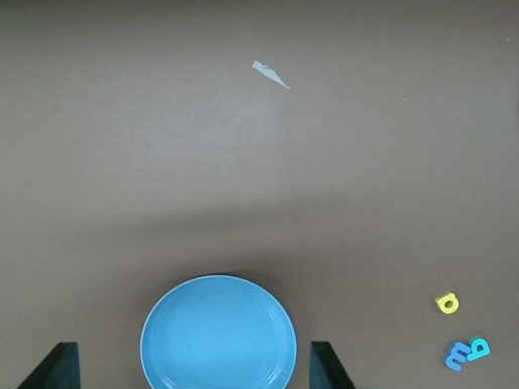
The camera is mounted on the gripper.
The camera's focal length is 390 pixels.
(1) How far do the arm's fingertips sit from the blue plate seen at (218, 337)?
[A] 82 millimeters
[B] 370 millimeters
[C] 788 millimeters
[D] 174 millimeters
Solution: [B]
